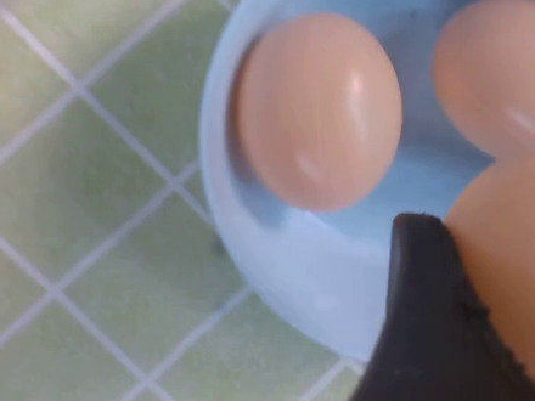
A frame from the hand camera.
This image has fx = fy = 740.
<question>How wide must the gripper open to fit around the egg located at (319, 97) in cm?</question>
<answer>4.2</answer>
